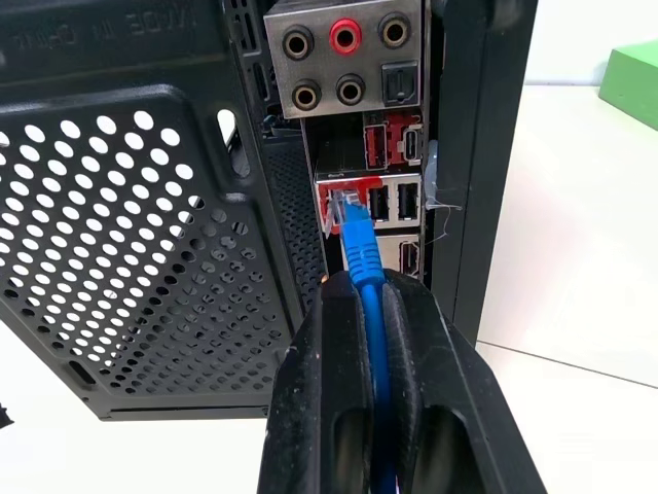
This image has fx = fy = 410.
1. Tell me the distance from the camera to the red-framed port at pixel (331, 193).
Looks like 12.4 cm.
2. Which is closer to where the photo was taken from, point (157, 466) or point (467, 219)?
I'd say point (467, 219).
3. Estimate the camera's range to point (426, 253).
Around 13.8 cm.
4. Please tell me the depth of point (97, 379) as seen from the camera.
18.3 cm from the camera.
5. How far apart are the red-framed port at pixel (331, 193) and point (467, 219) in real space, point to point?
It's about 4.2 cm.
6. What depth does the camera see point (258, 316) at?
Roughly 15.0 cm from the viewpoint.
7. Camera distance of point (549, 390)?
That's 19.5 cm.
8. From this vantage point, how far off is point (591, 379)?
I'd say 19.6 cm.
